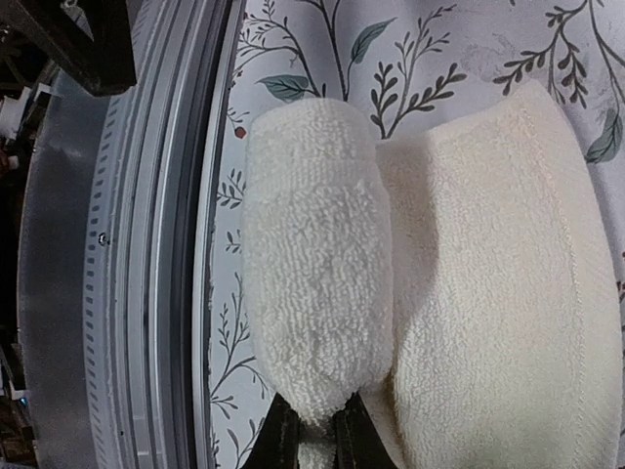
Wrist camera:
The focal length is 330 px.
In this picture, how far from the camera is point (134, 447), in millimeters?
roughly 189 millimeters
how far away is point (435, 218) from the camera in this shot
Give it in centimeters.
roughly 9.9 centimeters
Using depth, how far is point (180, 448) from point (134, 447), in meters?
roughly 0.049 meters
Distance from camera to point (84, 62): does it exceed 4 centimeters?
yep
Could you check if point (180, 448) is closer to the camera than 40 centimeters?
yep
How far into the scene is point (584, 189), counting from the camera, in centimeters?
roughly 7.6 centimeters
